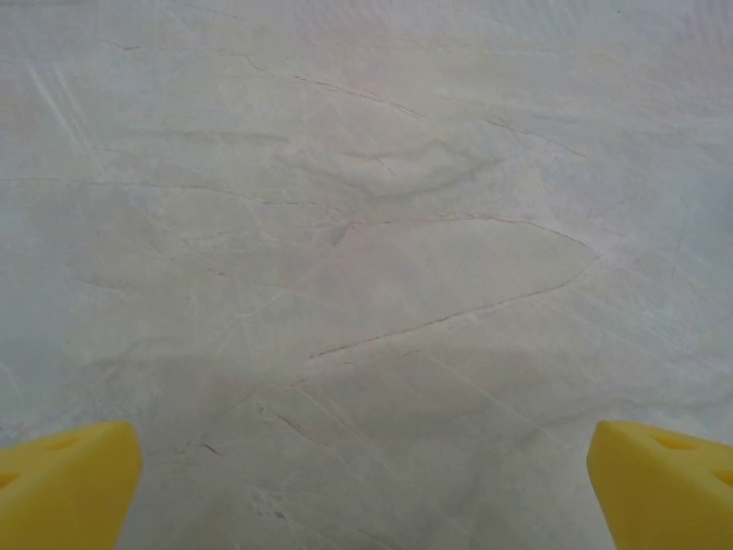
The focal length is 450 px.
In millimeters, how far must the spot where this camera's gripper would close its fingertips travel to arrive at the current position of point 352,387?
51

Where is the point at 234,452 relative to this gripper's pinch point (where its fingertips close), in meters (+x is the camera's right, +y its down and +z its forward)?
(-0.038, 0.016, 0.039)

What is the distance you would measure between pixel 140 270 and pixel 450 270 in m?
0.116

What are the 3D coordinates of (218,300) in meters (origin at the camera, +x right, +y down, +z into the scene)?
(-0.050, 0.009, 0.160)

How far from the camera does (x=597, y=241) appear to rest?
0.592ft

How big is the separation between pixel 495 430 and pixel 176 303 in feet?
0.377

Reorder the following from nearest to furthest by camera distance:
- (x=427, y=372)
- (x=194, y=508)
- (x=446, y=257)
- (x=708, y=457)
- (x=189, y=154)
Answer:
(x=708, y=457), (x=194, y=508), (x=427, y=372), (x=446, y=257), (x=189, y=154)

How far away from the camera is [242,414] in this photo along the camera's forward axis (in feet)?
0.452

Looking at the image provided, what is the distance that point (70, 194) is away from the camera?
0.614 feet

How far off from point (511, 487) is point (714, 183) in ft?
0.562

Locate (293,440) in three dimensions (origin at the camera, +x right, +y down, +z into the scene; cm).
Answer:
(-2.0, 4.9, 13.4)

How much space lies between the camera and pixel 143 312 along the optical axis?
157mm

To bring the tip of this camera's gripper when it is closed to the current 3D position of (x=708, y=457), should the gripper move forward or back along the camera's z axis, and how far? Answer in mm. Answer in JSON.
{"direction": "back", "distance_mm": 20}

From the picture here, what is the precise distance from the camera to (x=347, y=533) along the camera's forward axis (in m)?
0.121

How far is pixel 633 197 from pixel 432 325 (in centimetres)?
11.4

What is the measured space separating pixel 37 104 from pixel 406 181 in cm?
18.7

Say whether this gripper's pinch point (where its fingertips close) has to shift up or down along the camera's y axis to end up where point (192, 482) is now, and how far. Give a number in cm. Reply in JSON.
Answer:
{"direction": "down", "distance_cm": 2.3}

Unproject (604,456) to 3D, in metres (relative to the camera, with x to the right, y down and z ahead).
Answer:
(0.048, 0.036, 0.088)

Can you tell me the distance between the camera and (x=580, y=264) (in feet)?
0.570

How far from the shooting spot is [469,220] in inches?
7.27

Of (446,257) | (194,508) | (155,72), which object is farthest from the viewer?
(155,72)

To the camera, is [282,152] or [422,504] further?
[282,152]

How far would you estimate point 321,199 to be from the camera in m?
0.189

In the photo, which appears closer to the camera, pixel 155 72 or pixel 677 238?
pixel 677 238

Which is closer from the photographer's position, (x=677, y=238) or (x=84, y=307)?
(x=84, y=307)

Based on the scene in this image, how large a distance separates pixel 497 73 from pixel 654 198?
0.107 m

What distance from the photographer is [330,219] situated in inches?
7.21
